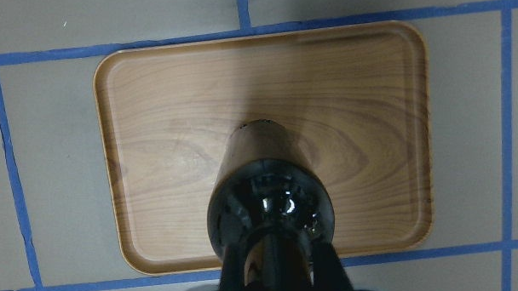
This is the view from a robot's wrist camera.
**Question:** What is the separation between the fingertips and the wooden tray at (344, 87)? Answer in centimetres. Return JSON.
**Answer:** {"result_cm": 24.6}

